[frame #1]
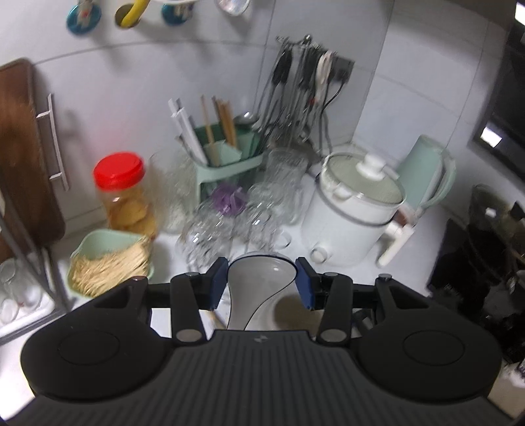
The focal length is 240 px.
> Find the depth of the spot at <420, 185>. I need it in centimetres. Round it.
62 cm
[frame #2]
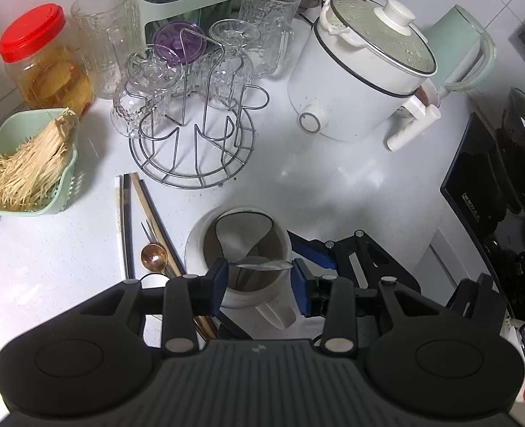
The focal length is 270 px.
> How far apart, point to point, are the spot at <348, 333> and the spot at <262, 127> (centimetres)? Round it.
34 cm
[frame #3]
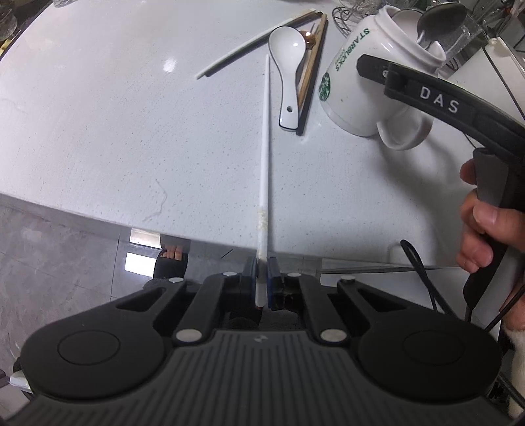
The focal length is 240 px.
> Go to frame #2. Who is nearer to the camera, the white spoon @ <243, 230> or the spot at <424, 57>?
the white spoon @ <243, 230>
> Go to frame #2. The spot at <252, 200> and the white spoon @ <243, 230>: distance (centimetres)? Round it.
14 cm
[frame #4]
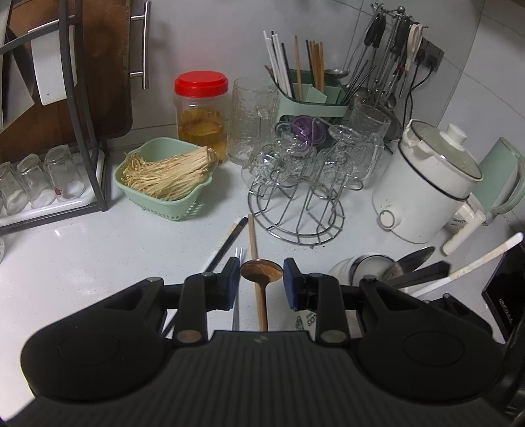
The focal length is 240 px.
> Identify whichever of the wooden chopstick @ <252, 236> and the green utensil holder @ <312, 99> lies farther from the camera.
the green utensil holder
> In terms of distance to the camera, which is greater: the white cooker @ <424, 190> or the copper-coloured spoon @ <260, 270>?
the white cooker
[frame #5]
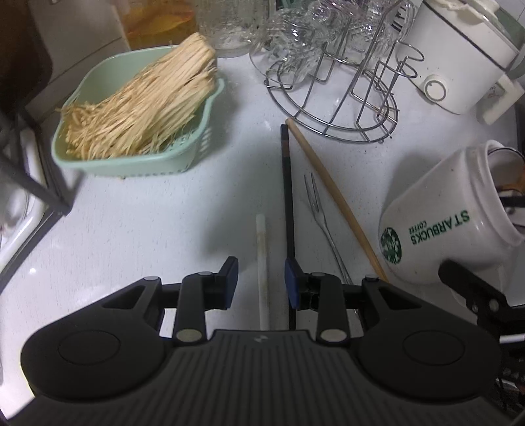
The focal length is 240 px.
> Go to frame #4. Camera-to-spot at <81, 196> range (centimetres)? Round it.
34 cm
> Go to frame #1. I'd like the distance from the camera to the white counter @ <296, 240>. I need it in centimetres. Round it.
53 cm
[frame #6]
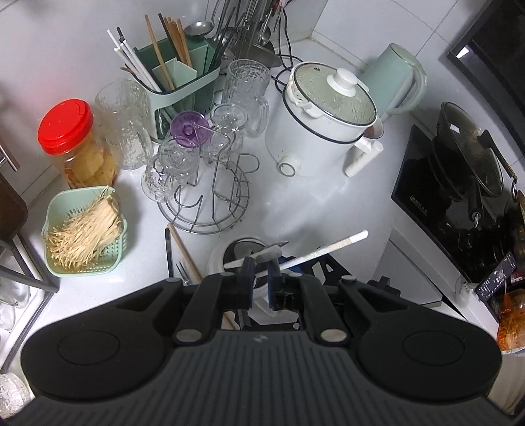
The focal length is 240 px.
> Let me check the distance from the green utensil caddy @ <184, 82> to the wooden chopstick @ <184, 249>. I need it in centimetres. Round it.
28 cm
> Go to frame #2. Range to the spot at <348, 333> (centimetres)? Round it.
7 cm
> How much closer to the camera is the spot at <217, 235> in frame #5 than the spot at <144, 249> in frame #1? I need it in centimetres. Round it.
13 cm
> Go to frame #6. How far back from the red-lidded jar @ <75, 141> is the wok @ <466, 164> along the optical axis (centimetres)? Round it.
20 cm
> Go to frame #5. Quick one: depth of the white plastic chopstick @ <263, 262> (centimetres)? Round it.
19 cm
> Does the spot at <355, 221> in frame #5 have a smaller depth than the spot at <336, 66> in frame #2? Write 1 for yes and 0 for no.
1
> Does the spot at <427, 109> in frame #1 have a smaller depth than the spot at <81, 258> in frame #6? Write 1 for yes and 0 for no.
0
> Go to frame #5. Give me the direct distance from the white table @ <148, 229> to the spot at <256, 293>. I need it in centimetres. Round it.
10 cm
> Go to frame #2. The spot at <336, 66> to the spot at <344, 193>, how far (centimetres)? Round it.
18 cm
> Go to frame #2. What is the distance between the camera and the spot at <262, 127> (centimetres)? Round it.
37 cm
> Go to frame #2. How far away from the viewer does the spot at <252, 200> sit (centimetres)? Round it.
34 cm
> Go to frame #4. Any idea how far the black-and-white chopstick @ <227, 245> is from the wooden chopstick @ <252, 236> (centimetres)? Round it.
4 cm
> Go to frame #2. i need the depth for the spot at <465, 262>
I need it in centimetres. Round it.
41 cm
